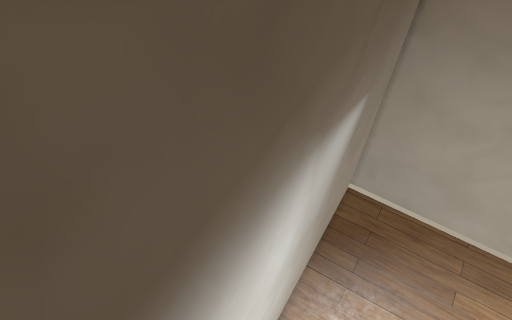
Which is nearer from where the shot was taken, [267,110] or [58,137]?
[58,137]

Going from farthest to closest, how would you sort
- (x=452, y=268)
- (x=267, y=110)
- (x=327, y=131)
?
(x=452, y=268) → (x=327, y=131) → (x=267, y=110)

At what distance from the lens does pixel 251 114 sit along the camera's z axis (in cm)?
59.4

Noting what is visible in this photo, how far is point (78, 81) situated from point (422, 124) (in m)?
2.74

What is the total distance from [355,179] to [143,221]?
3.22 m

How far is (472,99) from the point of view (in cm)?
234.8

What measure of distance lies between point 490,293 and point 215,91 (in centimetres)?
331.5

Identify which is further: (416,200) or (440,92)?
(416,200)

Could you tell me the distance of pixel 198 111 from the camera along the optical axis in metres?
0.44

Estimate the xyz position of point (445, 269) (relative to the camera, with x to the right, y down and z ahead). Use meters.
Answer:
(1.534, 0.886, 3.061)

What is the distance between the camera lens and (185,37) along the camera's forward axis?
36.0cm

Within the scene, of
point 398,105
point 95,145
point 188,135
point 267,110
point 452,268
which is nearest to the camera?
point 95,145

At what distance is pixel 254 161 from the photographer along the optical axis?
70.9cm

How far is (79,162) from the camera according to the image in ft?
1.00

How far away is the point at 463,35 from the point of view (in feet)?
6.93

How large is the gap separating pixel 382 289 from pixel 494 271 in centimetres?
95.1

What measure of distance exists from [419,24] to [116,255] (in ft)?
7.47

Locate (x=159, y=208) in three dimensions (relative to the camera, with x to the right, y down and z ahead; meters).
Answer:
(-0.117, 0.059, 0.459)

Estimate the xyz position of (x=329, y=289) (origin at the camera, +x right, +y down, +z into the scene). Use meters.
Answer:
(0.573, 1.010, 2.950)

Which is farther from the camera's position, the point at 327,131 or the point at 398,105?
the point at 398,105

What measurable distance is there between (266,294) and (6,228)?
1.51 m

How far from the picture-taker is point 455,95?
238.8 cm

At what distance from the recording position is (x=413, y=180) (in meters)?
3.10
